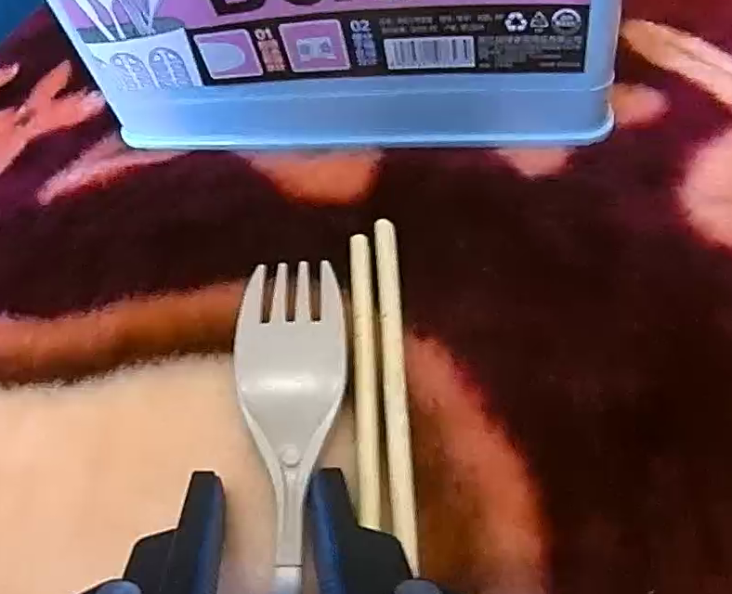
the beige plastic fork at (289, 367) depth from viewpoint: 12.6cm
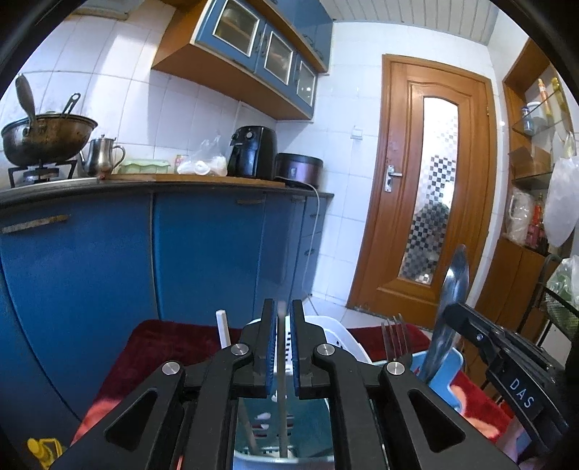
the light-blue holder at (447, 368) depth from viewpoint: 14.0cm
